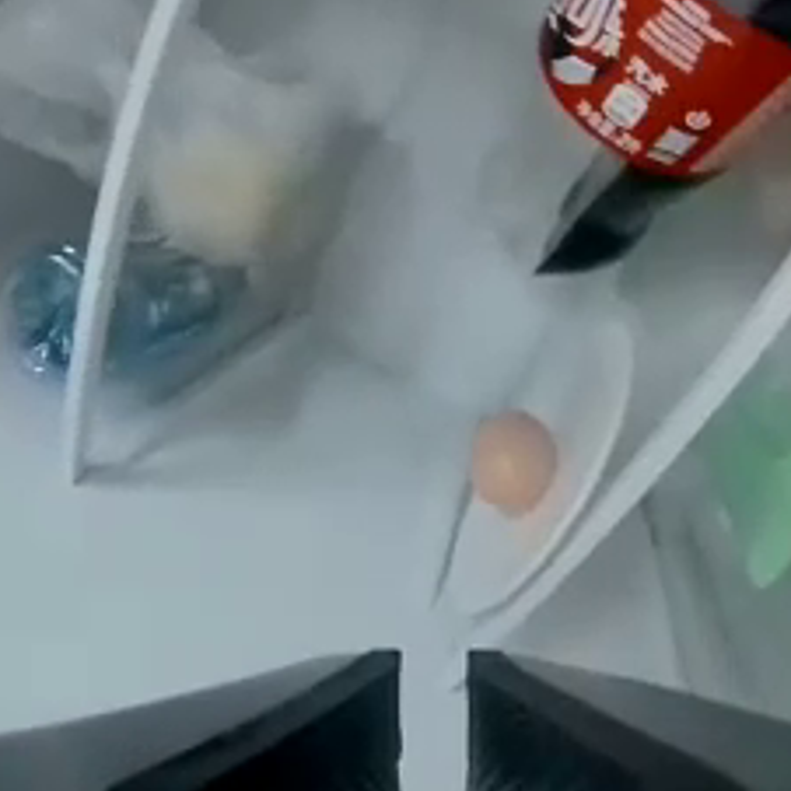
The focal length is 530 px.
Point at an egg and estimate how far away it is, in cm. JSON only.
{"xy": [512, 453], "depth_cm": 22.4}
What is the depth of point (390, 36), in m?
0.351
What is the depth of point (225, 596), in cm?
21.6
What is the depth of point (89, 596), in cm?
18.4
